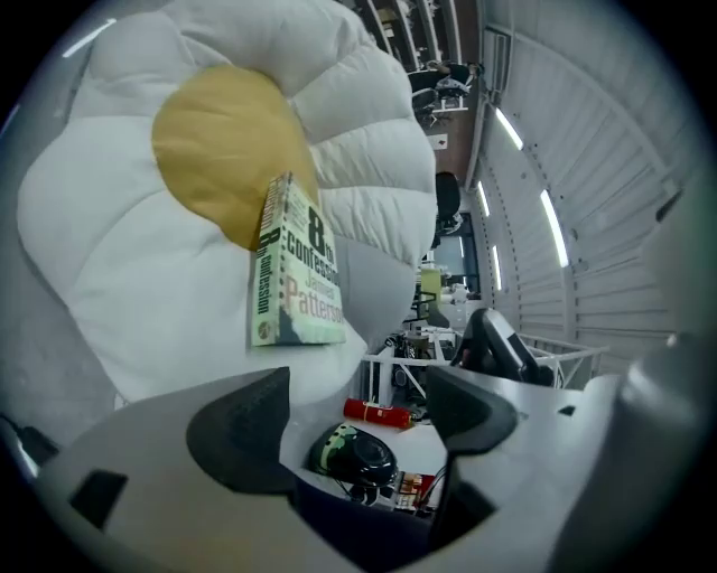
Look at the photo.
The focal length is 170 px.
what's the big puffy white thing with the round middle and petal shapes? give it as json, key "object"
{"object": "flower-shaped cushion"}

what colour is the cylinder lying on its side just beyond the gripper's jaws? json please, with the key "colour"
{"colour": "red"}

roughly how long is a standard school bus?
about 11 to 12 metres

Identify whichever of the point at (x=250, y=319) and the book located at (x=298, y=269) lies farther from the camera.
Comparing how far the point at (x=250, y=319) and the book located at (x=298, y=269) are from the camera, the farther is the book located at (x=298, y=269).

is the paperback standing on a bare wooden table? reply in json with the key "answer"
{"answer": "no"}

